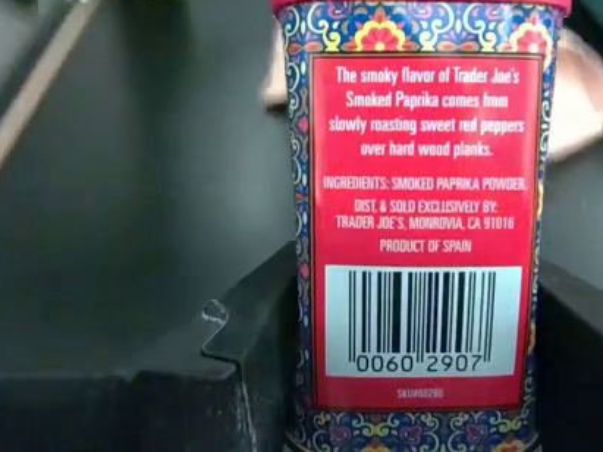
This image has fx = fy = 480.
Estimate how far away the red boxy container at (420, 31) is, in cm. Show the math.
Physical span ~ 3.7 cm
Edges: (297, 202), (540, 202)
Apparent span = 540 - 297 = 243 px
Depth = focal length * physical span / apparent span = 480 * 3.7 / 243 = 7.3 cm
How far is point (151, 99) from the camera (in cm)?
31.7
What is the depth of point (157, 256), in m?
0.23
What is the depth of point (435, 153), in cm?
7.0
